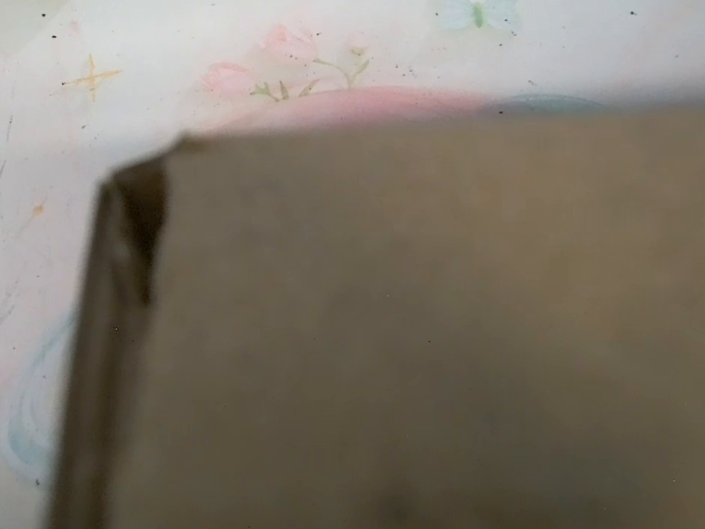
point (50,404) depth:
0.163 metres.
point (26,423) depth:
0.159 metres.
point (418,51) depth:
0.260 metres.
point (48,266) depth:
0.185 metres.
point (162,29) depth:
0.250 metres.
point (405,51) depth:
0.259 metres.
